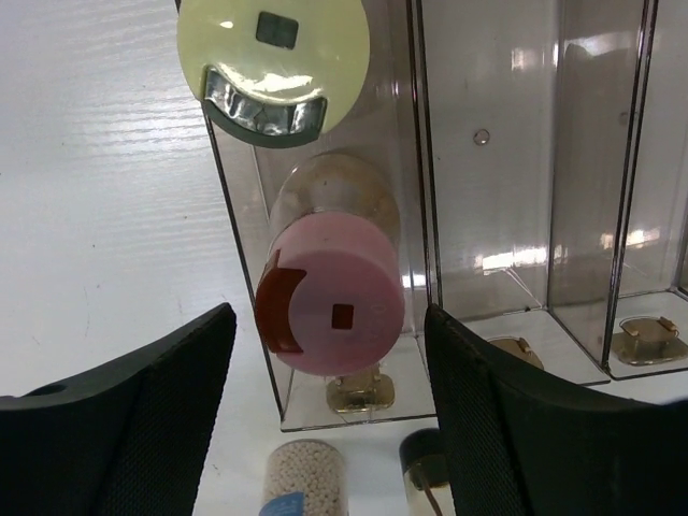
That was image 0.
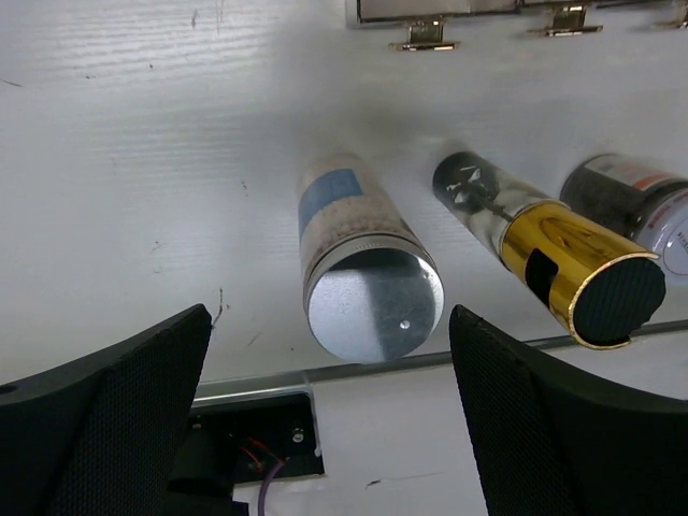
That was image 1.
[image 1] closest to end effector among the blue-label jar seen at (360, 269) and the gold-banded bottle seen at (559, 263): the blue-label jar
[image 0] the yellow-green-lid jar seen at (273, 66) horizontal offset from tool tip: left: 1 centimetre
